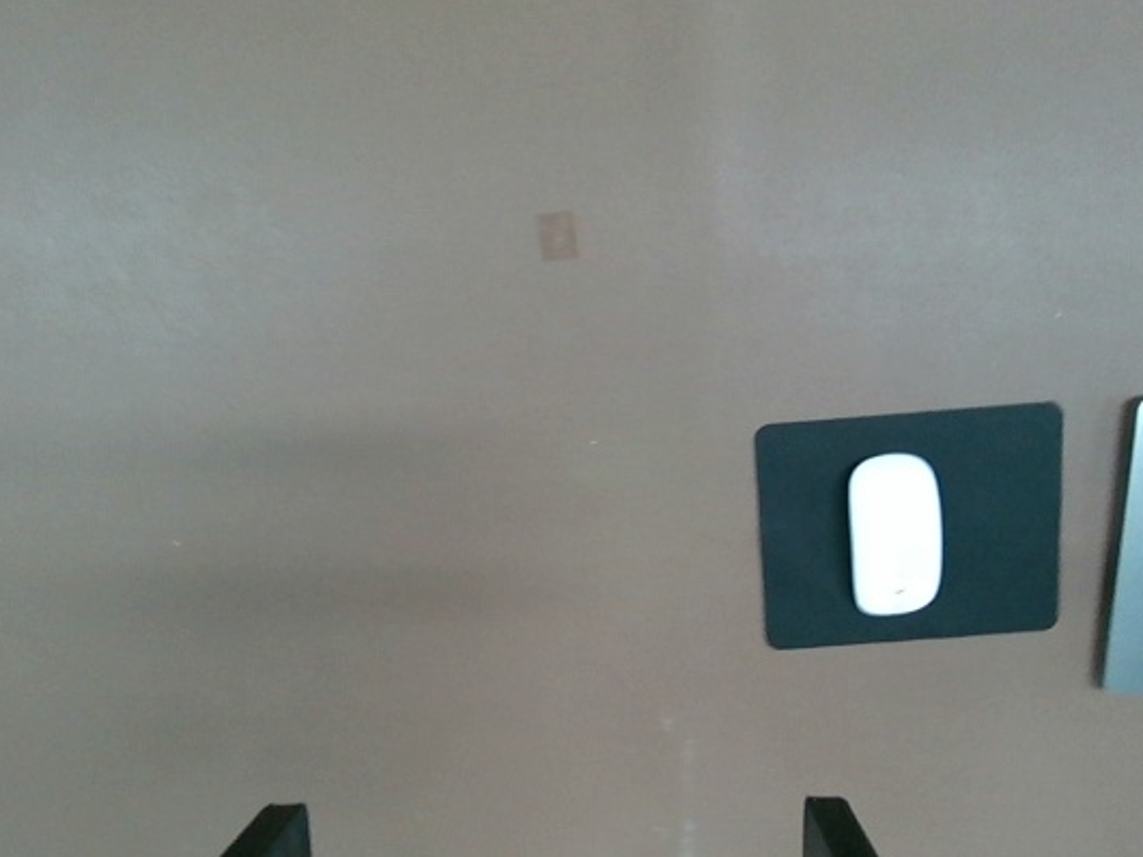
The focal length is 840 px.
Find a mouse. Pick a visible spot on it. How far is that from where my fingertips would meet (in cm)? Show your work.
Where the fingertips would meet: pixel (561, 815), depth ~ 16.4 cm
Mouse: pixel (892, 492), depth ~ 56.4 cm
Ahead = object depth - fingertip depth = 56.4 - 16.4 = 40.0 cm
Right of the fingertips ~ 19.9 cm
Down from the fingertips ~ -6.8 cm
Total distance = sqrt(ahead**2 + right**2 + down**2) = sqrt(40.0**2 + 19.9**2 + (-6.8)**2) = 45.2 cm
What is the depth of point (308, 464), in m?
0.579
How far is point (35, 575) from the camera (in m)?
0.606
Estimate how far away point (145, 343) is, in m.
0.562
